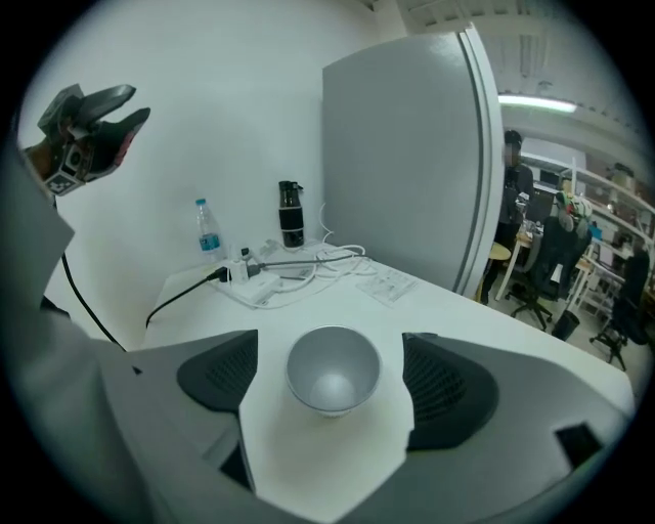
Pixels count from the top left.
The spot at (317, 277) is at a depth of 15.4 in.
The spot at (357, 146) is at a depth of 17.2 in.
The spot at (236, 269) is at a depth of 12.0 in.
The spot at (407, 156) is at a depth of 13.9 in.
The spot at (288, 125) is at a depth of 19.5 in.
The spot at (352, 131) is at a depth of 16.8 in.
